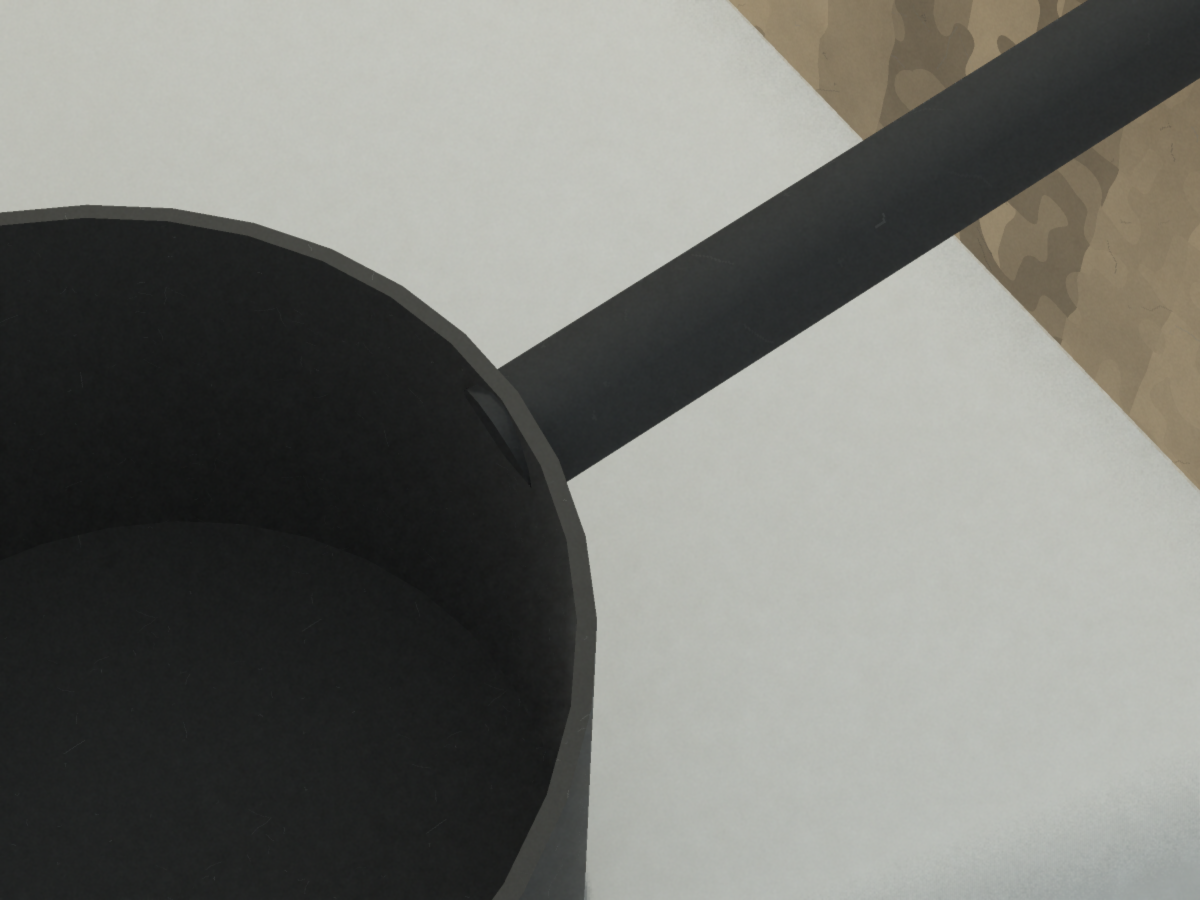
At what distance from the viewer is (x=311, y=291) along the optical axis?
0.349 m

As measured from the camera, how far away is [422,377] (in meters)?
0.346

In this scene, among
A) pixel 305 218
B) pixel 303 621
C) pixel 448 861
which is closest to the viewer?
pixel 448 861

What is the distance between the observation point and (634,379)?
1.070 feet

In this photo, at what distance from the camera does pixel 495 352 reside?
45.0 cm

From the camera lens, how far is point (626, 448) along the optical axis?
1.426ft

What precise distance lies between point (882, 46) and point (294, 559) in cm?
31.2

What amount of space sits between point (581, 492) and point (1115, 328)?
0.770ft

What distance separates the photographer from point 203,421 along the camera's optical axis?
15.39 inches

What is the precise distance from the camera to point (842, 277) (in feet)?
1.095

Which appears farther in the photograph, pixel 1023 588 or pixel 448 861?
pixel 1023 588

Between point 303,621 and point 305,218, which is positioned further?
point 305,218

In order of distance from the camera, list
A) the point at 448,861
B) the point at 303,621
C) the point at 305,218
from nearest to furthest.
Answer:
the point at 448,861 < the point at 303,621 < the point at 305,218

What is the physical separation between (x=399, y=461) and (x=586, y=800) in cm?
8.7

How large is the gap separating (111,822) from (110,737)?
18 millimetres

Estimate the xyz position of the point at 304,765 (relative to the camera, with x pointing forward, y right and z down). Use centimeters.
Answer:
(38.7, -5.6, 6.0)

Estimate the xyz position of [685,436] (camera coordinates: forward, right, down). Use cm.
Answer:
(43.7, 1.8, -0.3)

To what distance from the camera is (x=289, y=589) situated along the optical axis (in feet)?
1.344

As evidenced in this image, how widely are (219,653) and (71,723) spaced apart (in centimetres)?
3.1

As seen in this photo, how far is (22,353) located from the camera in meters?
0.371

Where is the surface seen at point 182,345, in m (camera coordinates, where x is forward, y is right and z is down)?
(0.372, -0.077, -0.019)

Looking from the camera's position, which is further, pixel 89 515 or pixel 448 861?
pixel 89 515

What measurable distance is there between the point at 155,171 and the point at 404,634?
145 millimetres
